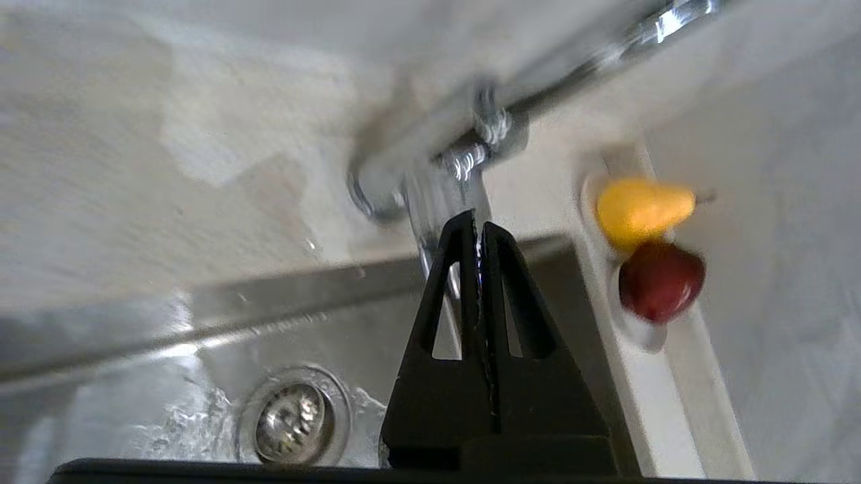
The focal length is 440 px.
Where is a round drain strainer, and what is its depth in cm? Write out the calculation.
Location: (294, 419)
Edges: (241, 415), (350, 415)
Size in pixels = 350 - 241 = 109 px
Real size ≈ 10.9 cm
Distance from the camera = focal length × real size / size in pixels = 440 × 10.9 / 109 = 44.0 cm
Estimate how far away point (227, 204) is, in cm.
23.0
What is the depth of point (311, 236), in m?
0.26
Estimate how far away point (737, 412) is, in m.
0.49
